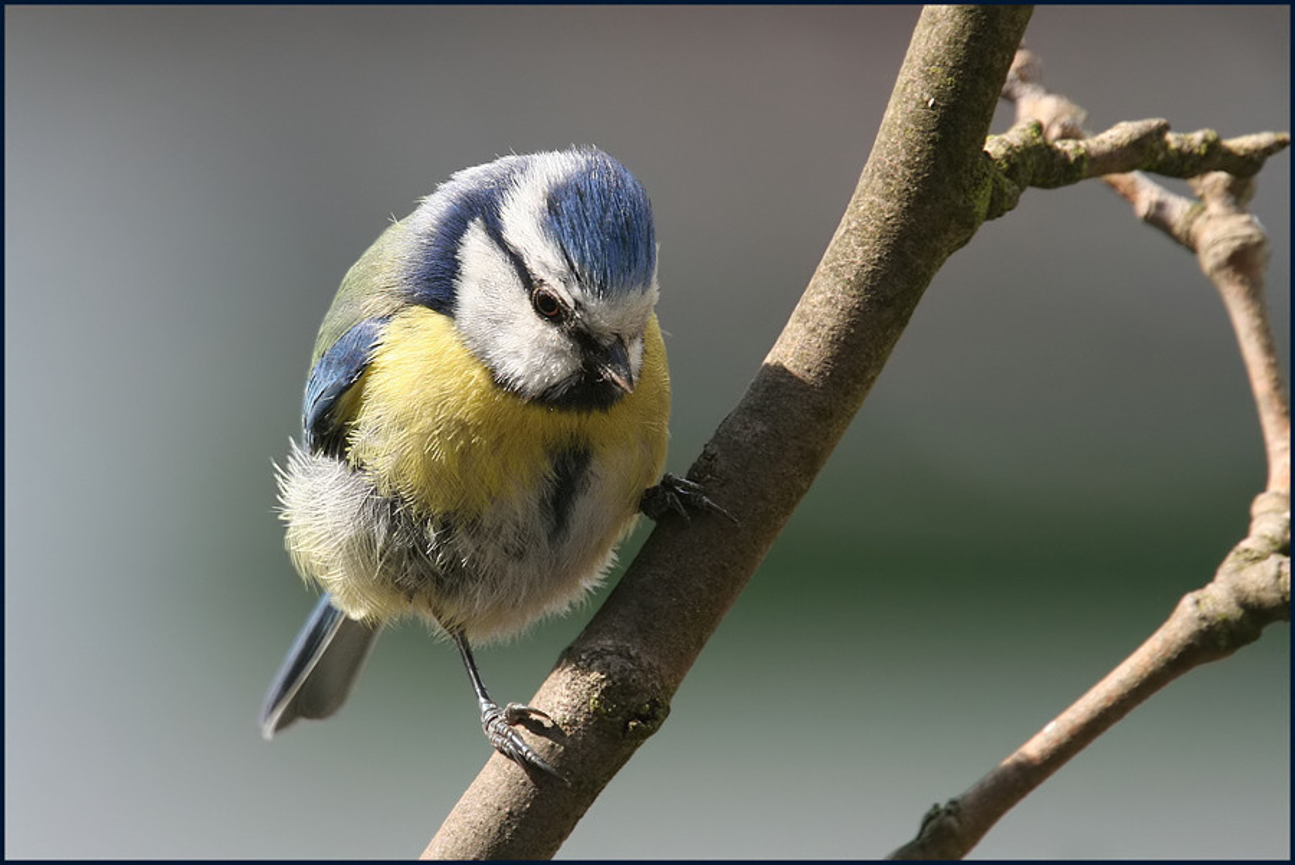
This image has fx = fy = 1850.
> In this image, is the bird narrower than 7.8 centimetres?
yep
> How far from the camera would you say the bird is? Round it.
The camera is 26 centimetres from the bird.
